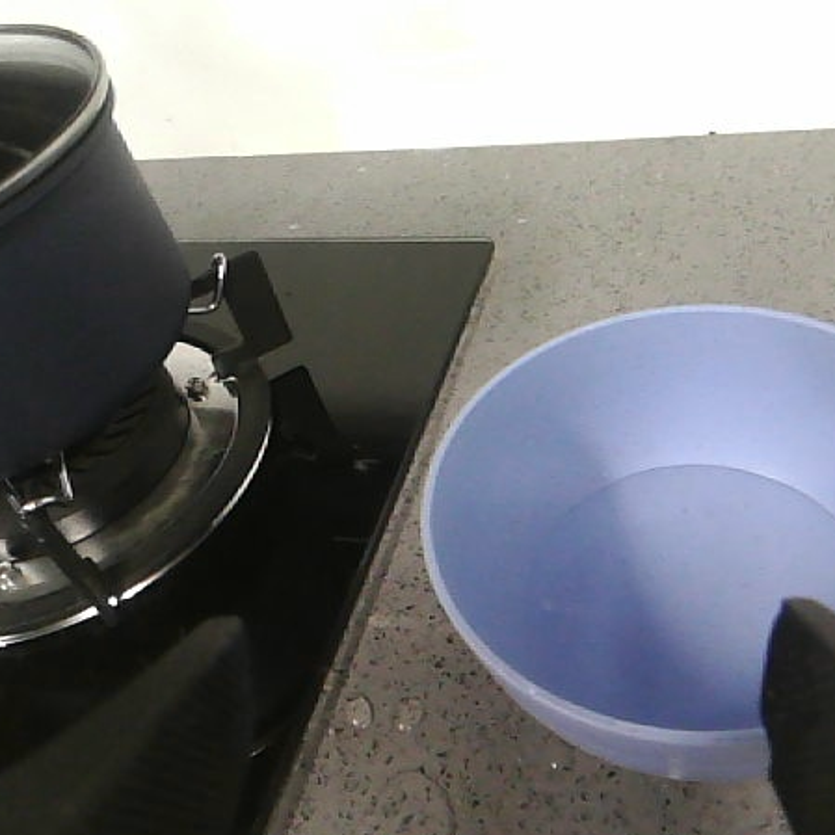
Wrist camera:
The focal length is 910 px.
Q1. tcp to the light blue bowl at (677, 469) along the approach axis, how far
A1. 19.6 cm

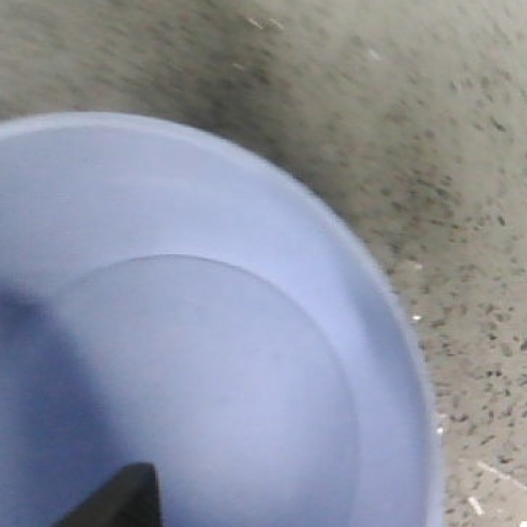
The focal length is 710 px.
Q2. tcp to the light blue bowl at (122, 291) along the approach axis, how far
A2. 9.6 cm

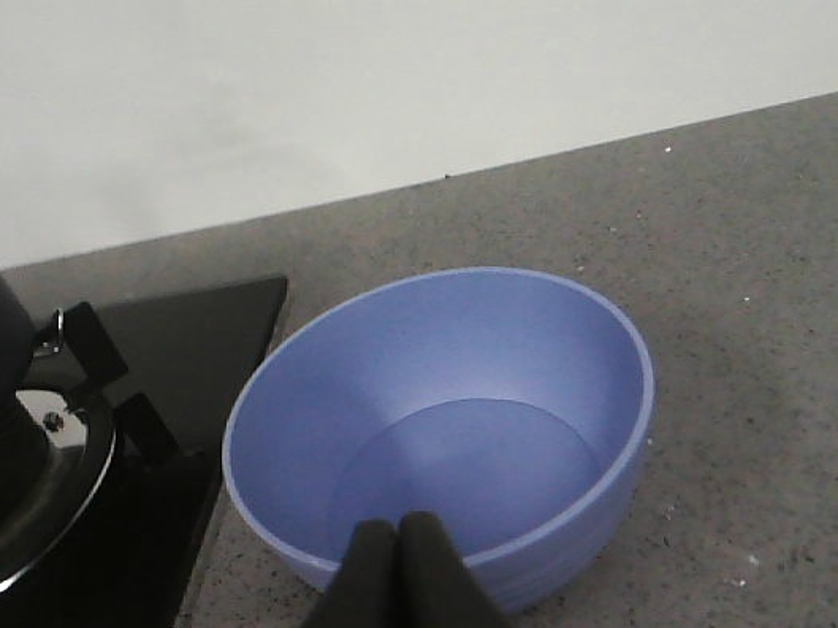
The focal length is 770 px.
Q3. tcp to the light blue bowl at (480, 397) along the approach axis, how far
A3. 21.5 cm

